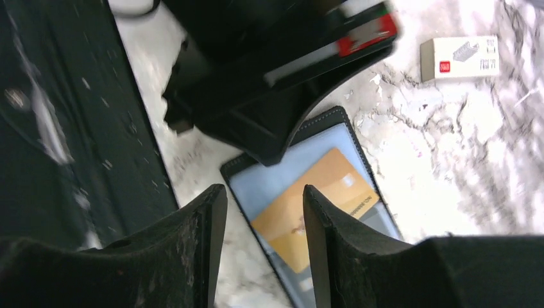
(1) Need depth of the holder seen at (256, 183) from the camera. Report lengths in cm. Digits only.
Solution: 20.7
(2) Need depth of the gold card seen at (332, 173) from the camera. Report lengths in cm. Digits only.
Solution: 20.8
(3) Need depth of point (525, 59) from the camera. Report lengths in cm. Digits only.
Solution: 23.1
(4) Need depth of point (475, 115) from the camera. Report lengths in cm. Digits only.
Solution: 22.9
